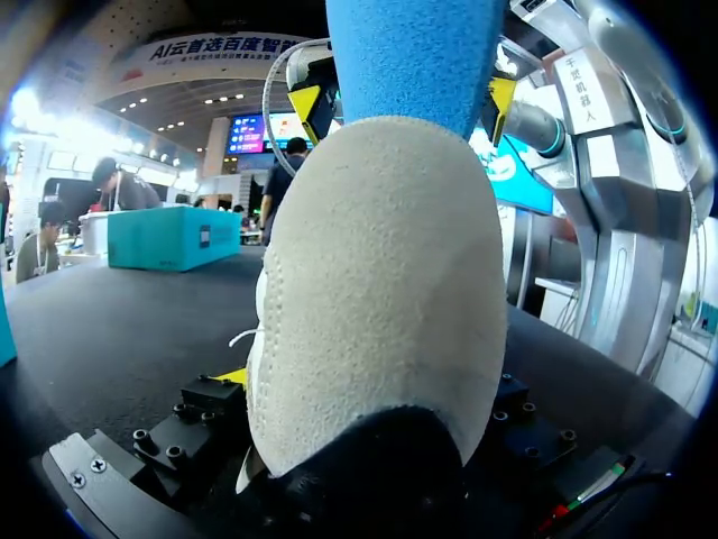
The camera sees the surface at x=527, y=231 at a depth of 5.2 ft.
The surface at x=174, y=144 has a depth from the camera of 14.4 ft.
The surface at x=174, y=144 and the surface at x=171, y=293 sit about 24.1 ft from each other.
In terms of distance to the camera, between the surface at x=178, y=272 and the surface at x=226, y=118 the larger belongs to the surface at x=226, y=118.
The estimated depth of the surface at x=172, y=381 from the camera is 0.4 ft.
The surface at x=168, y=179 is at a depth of 14.7 ft.
